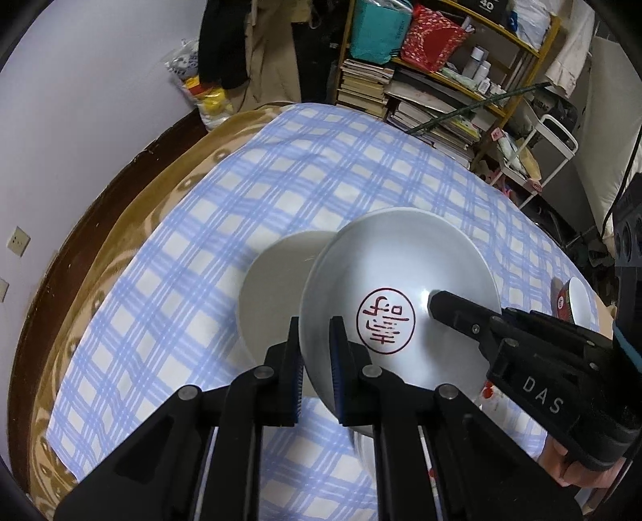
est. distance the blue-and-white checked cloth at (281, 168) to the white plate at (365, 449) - 0.35 m
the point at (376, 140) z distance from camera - 0.37 m
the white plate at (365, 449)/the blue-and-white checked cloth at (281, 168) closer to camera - the white plate
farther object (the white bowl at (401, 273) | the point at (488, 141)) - the point at (488, 141)
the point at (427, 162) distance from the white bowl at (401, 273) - 0.31 m
